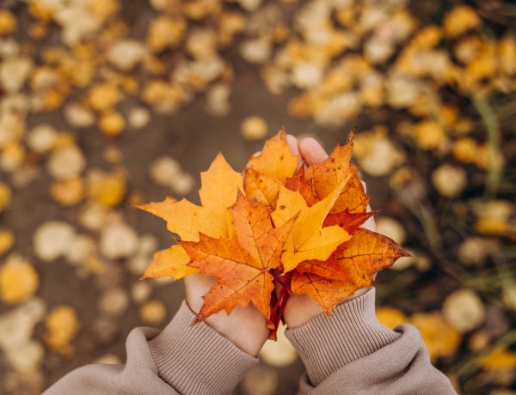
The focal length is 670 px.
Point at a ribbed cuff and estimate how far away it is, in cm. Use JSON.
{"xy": [340, 337], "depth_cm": 64.8}
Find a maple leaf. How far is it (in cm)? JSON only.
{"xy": [241, 259], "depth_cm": 60.0}
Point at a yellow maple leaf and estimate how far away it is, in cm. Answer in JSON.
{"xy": [308, 227], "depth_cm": 59.2}
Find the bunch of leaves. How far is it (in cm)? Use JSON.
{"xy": [274, 233], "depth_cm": 58.7}
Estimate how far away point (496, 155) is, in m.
0.889
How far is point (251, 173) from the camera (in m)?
0.638
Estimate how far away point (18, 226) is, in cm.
88.8
